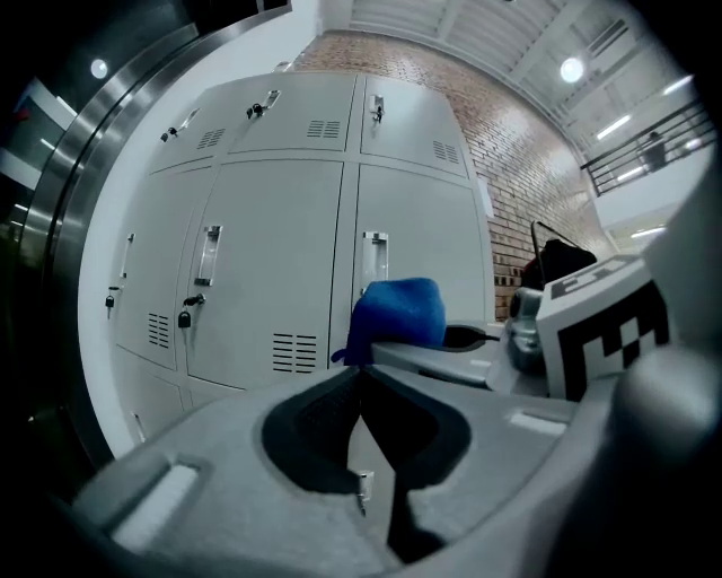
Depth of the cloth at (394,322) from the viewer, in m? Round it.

0.13 m.

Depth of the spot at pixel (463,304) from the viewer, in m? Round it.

0.28 m.

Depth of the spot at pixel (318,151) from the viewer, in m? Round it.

0.28 m.

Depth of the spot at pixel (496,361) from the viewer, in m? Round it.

0.08 m.

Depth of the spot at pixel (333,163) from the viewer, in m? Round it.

0.28 m.

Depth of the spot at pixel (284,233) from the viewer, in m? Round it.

0.26 m.

